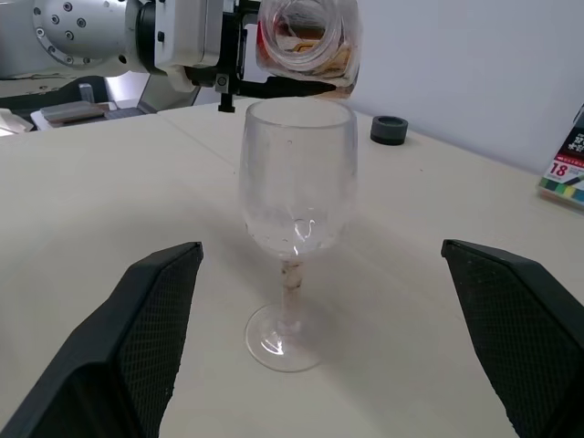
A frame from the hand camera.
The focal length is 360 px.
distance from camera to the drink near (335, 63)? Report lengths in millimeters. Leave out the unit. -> 218
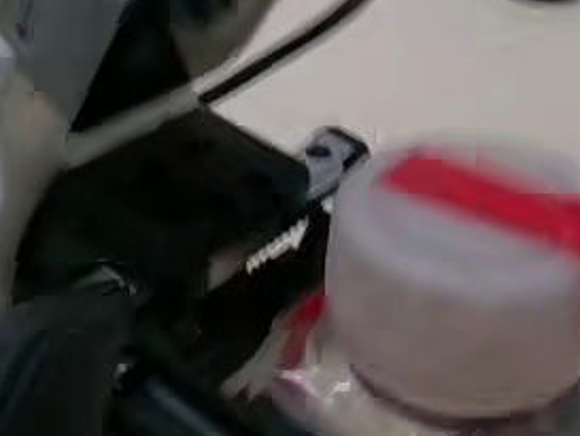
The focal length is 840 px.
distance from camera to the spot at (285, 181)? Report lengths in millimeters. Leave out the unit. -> 179
